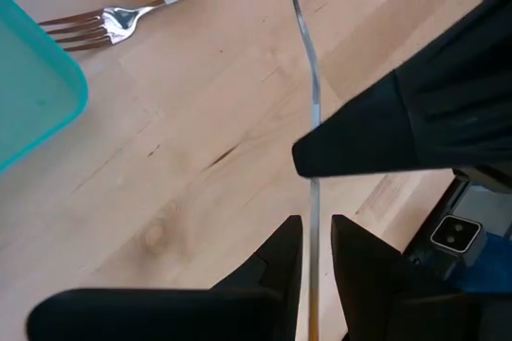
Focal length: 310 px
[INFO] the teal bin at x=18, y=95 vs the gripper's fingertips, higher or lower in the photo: Higher
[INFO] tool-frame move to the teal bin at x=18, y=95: Left: 171 mm, up: 37 mm, forward: 90 mm
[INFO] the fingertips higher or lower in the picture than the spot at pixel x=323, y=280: Higher
